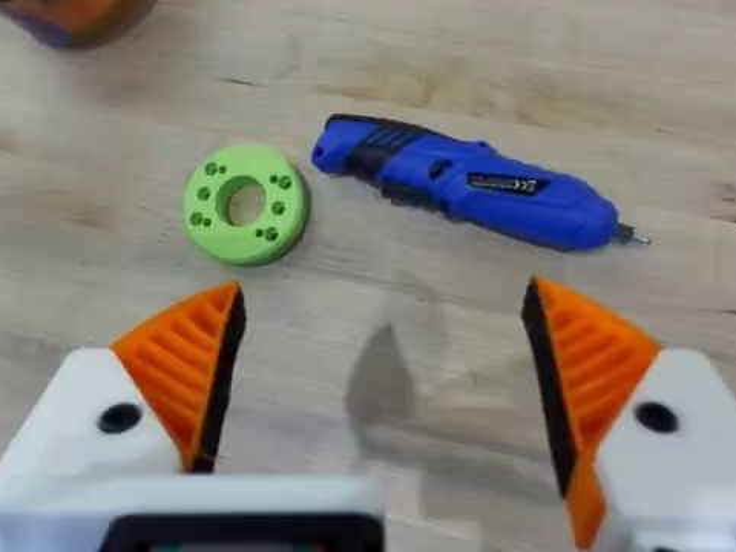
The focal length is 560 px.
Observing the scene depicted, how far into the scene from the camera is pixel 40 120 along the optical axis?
461mm

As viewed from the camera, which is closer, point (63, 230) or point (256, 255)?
point (256, 255)

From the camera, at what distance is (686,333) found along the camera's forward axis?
1.186 ft

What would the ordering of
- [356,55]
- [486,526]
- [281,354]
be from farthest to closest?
[356,55], [281,354], [486,526]

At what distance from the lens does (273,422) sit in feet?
1.283

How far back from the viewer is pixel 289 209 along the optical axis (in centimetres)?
39.3

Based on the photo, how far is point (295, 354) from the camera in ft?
1.302

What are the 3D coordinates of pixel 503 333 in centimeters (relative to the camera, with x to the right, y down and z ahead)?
(9.2, 3.9, 37.8)

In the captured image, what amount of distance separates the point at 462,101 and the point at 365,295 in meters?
0.160

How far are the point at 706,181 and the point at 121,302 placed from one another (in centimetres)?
42.4

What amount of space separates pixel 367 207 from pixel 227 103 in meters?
0.143

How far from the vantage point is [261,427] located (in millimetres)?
392

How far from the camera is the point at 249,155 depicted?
405 millimetres

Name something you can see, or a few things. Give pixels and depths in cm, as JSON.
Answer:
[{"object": "screwdriver", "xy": [466, 183], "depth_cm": 35.6}, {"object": "green disc", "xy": [246, 206], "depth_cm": 41.9}]

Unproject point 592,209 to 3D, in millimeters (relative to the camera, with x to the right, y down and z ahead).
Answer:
(138, -41, 343)

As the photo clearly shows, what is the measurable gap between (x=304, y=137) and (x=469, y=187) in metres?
0.141

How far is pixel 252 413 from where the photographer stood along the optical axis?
1.294 ft

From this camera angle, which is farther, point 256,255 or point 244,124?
point 244,124
